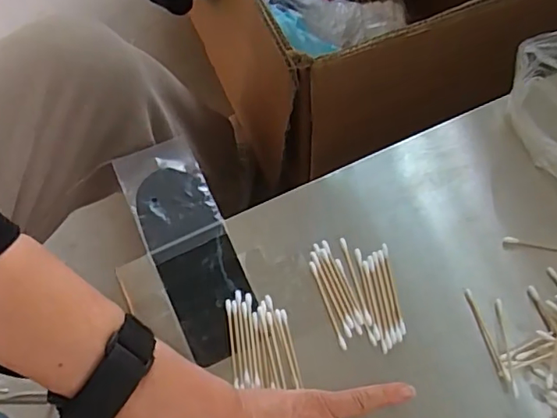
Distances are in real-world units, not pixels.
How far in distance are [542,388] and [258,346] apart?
209mm

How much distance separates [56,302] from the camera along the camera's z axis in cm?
26.9

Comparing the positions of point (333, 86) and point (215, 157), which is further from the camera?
point (215, 157)

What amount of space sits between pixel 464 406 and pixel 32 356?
29.2 centimetres

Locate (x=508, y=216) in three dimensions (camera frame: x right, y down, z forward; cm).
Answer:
(19.0, 0.6, 44.5)

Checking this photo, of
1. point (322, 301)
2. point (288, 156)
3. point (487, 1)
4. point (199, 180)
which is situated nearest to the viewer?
point (322, 301)

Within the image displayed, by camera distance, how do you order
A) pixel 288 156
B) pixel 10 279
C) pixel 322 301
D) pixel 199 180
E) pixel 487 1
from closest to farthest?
1. pixel 10 279
2. pixel 322 301
3. pixel 199 180
4. pixel 487 1
5. pixel 288 156

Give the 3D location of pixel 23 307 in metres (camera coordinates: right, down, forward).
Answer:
(-0.124, 0.048, 0.263)

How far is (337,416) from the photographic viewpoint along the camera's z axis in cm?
36.4

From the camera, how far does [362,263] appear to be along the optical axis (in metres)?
0.428

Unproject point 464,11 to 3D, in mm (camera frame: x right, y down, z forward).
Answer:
(198, -211, 573)

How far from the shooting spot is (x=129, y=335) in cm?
29.0

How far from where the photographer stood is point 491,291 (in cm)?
42.0

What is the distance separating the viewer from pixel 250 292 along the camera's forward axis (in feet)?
1.376

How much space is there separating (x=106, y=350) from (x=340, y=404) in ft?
0.556

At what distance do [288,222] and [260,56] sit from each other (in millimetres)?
577

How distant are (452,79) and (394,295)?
0.334 meters

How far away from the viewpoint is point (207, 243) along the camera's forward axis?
435 mm

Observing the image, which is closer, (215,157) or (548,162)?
(548,162)

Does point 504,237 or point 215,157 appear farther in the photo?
point 215,157

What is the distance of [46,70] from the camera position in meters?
0.449

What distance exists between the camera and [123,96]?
19.09 inches

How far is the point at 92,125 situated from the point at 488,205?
34.5cm
